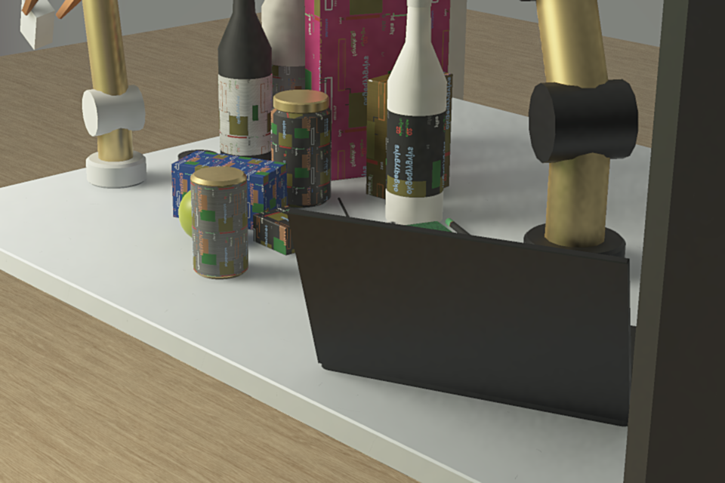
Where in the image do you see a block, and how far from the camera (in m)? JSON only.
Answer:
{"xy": [38, 24], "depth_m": 2.231}

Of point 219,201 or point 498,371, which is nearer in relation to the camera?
point 498,371

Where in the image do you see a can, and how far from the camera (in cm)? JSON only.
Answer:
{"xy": [220, 222], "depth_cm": 167.4}

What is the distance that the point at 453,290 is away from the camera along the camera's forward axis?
52.31 inches

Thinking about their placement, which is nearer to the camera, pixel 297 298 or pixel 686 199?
pixel 686 199

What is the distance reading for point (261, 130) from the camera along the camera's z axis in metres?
2.036

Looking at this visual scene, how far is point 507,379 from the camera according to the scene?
137.9cm

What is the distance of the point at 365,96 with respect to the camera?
204.1 cm

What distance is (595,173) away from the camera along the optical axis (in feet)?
5.543

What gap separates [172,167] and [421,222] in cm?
33.3

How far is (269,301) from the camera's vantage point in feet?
5.384

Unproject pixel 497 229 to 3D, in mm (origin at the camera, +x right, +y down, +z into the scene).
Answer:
(176, -15, 1878)

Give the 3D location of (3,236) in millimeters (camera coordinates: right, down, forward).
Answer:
(-457, -6, 1832)

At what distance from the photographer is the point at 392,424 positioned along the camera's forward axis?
136.1 centimetres

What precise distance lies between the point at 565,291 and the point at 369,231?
0.186 m

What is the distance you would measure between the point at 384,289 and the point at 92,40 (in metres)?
0.804

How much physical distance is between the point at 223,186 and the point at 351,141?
1.409 feet

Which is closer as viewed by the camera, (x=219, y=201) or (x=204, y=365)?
(x=204, y=365)

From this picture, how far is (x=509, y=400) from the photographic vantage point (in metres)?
1.398
